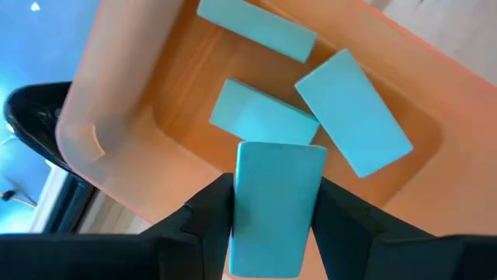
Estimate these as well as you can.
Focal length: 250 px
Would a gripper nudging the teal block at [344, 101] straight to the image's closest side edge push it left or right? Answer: Right
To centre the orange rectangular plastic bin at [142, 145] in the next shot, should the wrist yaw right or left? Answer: Left
